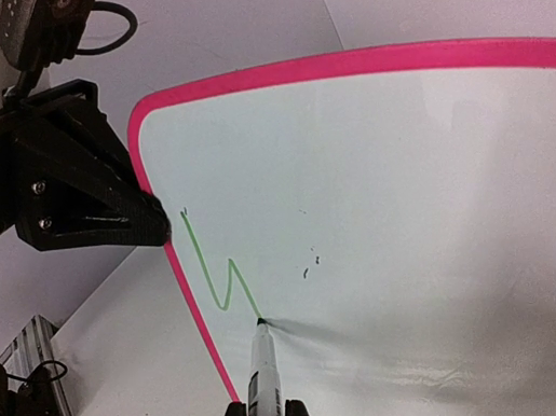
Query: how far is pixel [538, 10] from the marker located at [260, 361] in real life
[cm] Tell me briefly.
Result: Just about 53.0 cm.
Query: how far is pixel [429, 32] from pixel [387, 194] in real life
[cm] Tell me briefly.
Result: Just about 57.2 cm.
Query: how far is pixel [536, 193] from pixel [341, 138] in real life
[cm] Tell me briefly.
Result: Just about 4.8 cm.
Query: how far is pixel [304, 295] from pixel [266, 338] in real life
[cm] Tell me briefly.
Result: Just about 2.1 cm.
